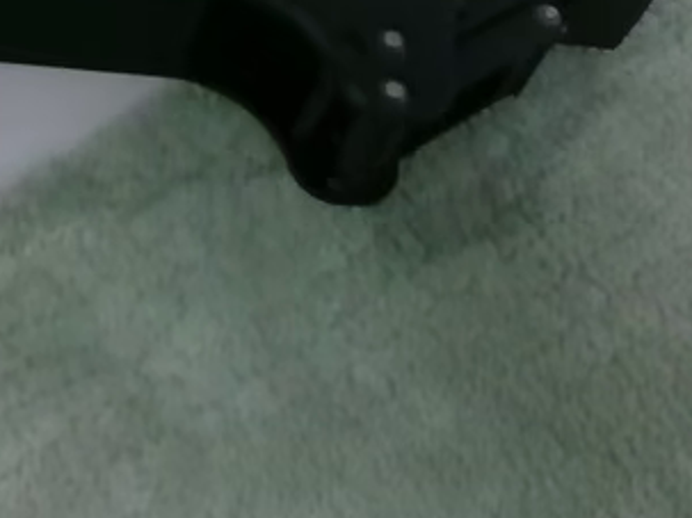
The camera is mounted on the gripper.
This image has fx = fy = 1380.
Q: depth from camera for the point at <464, 106>
A. 243 mm
B. 404 mm
C. 146 mm
A: A.
Q: the point at <658, 35> vs the point at <357, 94>, which is further away
A. the point at <357, 94>
B. the point at <658, 35>
A: B.
Q: what's the real distance the point at <316, 119> to the point at <357, 94>
A: 14 mm
Q: Length of the straight line joining the point at <464, 106> and the point at <604, 313>?
A. 14 mm
B. 8 mm
C. 44 mm
D. 25 mm
A: C.
Q: Not the pixel distance, the real one: how far is the point at <110, 343> from the point at <451, 217>?
A. 66 mm
B. 140 mm
A: A.
Q: Under 400 mm from the camera, the point at <110, 343>?
A. No
B. Yes
A: B.
Q: Along the viewing direction, how far away is the point at <316, 119>?
A. 226 mm
B. 158 mm
C. 459 mm
D. 322 mm
A: A.
